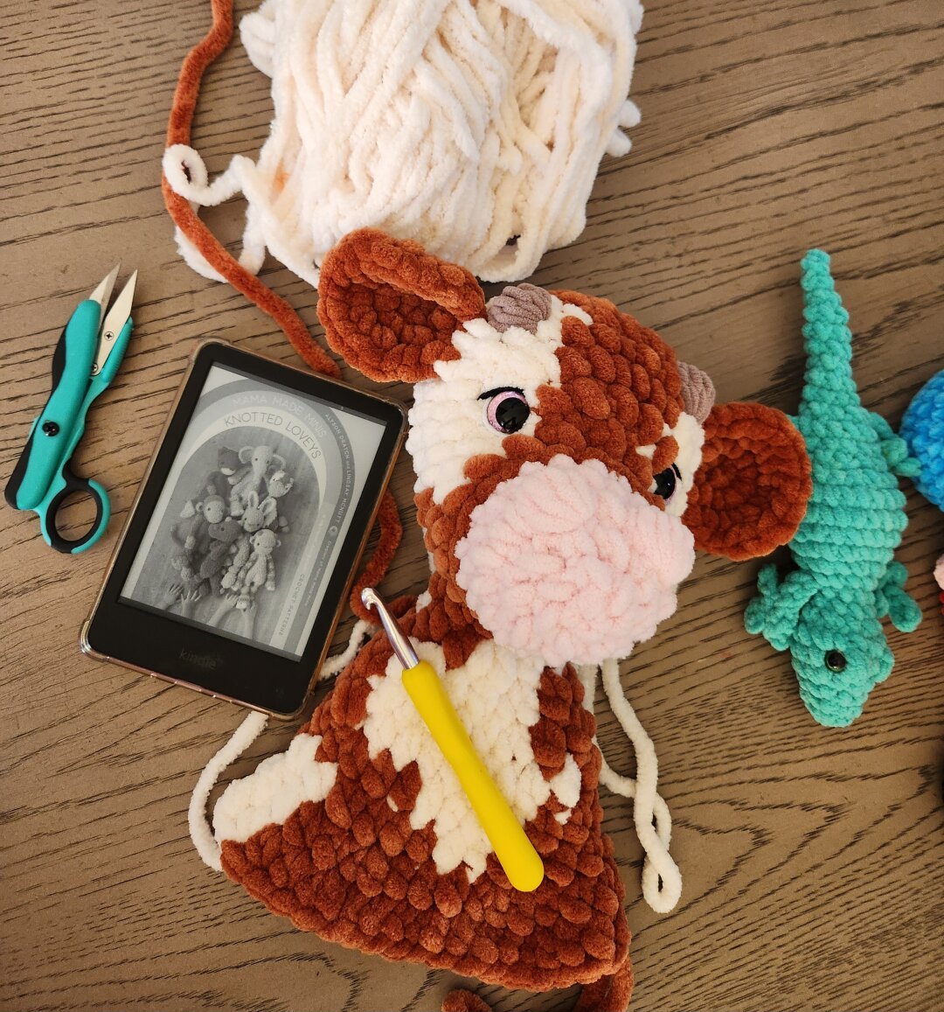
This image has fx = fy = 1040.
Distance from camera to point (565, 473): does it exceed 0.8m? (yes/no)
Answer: No
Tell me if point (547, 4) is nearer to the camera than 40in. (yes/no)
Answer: Yes
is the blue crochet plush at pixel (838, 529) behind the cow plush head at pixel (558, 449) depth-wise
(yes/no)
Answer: Yes
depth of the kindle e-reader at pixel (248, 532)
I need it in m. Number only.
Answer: 0.514
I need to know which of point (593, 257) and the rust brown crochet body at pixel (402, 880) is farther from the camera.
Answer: point (593, 257)
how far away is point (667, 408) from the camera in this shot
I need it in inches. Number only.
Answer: 18.1
